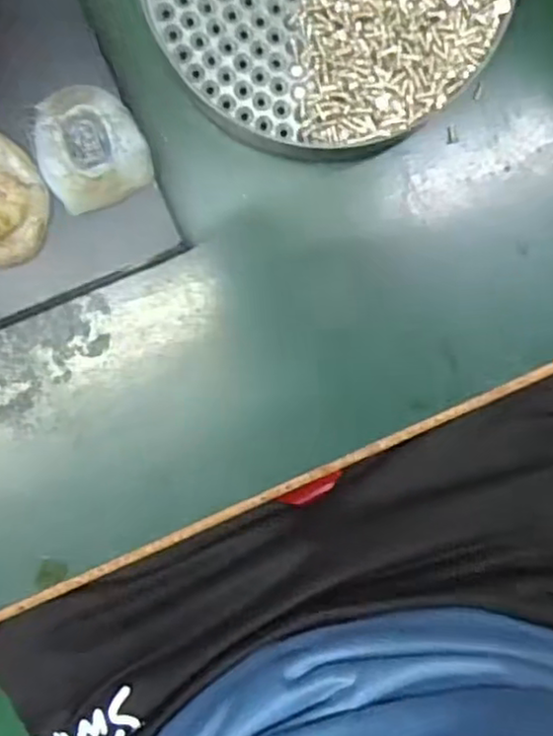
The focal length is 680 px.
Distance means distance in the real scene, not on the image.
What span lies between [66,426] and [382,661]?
0.22 meters

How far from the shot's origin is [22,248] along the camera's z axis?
20.6cm

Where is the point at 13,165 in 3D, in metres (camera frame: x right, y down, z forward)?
(-0.079, -0.061, 0.203)

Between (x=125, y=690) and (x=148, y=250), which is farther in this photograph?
(x=125, y=690)

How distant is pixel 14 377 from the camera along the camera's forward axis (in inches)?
9.28

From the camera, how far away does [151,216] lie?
210 millimetres

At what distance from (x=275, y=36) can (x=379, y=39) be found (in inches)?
1.30

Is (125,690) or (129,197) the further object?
(125,690)

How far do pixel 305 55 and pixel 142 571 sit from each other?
330 millimetres

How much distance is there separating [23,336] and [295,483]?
0.11 meters

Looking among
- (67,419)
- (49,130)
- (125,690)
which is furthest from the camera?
(125,690)

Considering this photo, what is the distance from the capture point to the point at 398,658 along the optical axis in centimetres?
36.3

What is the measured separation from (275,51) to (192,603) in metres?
0.34

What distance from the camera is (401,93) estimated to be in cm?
21.2

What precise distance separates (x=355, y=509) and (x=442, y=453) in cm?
6.7

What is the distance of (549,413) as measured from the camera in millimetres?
438

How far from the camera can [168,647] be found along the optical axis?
428 mm

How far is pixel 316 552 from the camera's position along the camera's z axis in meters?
0.43

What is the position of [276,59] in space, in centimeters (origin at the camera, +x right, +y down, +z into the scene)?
(0.0, -9.8, 21.6)

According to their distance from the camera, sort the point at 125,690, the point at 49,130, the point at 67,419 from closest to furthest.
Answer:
the point at 49,130 < the point at 67,419 < the point at 125,690

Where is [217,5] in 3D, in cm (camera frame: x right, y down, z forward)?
(-1.9, -11.4, 21.4)

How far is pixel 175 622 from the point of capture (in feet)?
1.42
